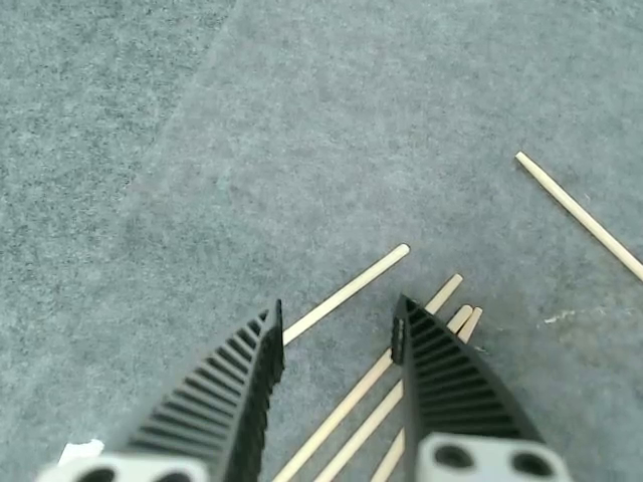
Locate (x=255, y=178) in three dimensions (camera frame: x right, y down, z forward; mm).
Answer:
(-35, -35, 247)

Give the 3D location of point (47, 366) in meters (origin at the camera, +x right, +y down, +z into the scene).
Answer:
(-0.130, 0.059, 0.217)

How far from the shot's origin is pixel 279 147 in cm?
25.3

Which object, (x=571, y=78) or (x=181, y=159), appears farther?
(x=571, y=78)

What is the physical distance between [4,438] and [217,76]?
0.213 metres

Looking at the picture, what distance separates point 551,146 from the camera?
261 mm

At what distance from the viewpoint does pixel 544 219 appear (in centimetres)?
24.9

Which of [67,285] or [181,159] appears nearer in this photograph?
[67,285]

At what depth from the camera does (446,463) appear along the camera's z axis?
7.3 cm

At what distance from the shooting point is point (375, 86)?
0.874 ft

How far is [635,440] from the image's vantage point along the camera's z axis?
0.220m

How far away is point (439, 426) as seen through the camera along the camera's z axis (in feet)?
0.273

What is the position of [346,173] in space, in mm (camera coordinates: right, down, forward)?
(15, -38, 251)

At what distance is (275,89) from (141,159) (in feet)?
0.279

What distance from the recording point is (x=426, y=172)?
0.831 ft

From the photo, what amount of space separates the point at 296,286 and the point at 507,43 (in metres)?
0.197

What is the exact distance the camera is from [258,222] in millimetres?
241

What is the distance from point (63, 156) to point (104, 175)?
0.083 feet

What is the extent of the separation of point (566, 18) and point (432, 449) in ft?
1.006

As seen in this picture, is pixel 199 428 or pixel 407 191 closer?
pixel 199 428

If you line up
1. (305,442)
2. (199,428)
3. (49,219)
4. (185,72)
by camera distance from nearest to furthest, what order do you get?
1. (199,428)
2. (305,442)
3. (49,219)
4. (185,72)

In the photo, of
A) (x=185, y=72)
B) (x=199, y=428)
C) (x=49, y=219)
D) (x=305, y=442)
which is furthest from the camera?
(x=185, y=72)

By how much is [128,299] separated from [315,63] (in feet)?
0.553
